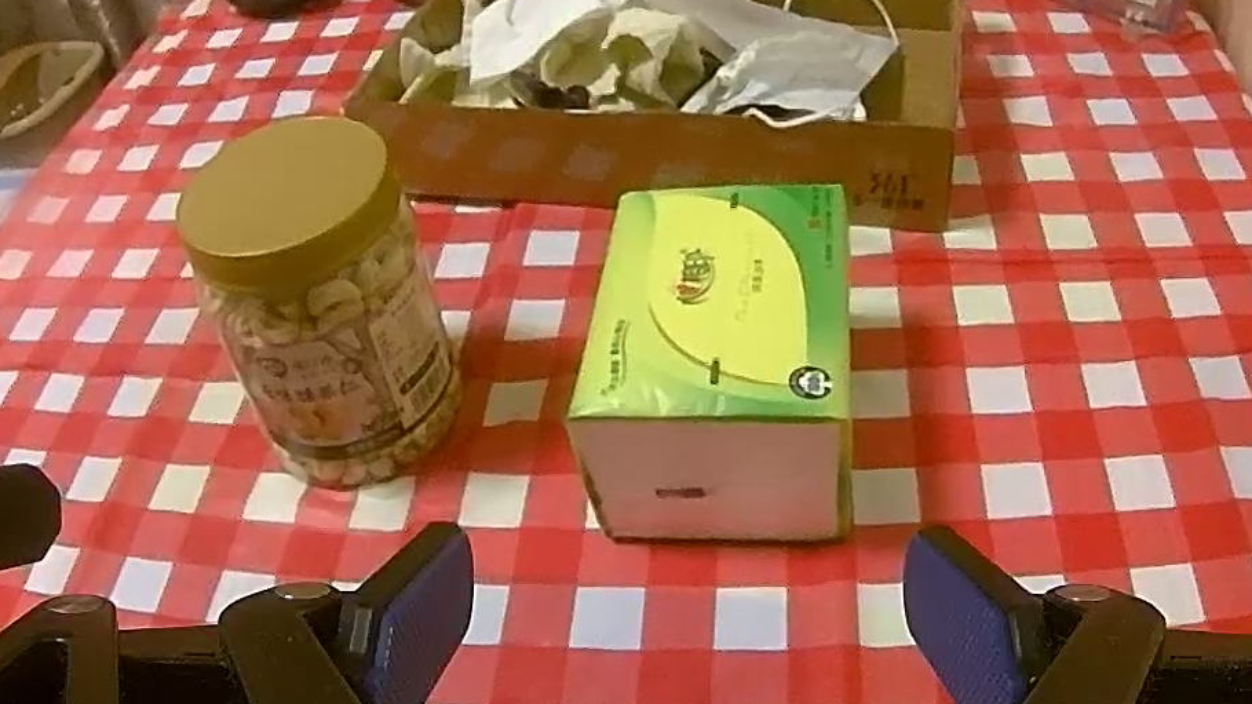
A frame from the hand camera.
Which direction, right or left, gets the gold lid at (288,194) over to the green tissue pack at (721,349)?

right

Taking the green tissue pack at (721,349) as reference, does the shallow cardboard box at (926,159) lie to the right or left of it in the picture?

right

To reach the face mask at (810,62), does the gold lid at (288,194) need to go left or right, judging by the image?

right

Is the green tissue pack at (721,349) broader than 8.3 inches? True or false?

false

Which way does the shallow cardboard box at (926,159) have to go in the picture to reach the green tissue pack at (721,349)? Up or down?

down

